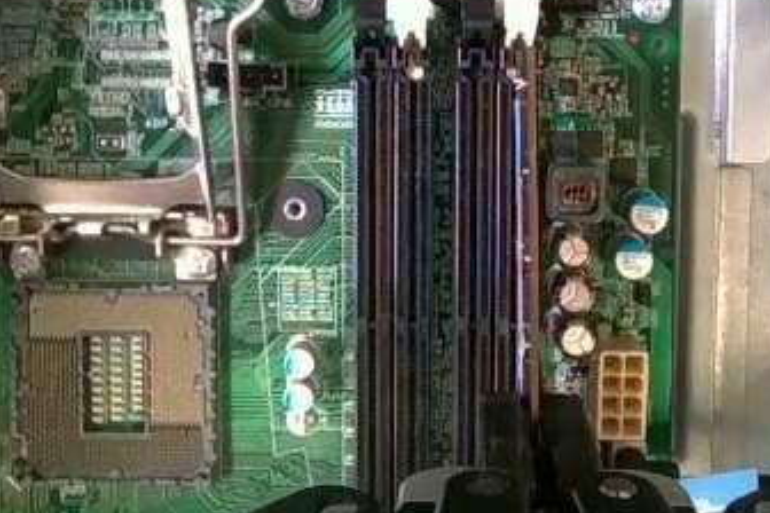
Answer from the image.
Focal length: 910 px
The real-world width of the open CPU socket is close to 4 centimetres.
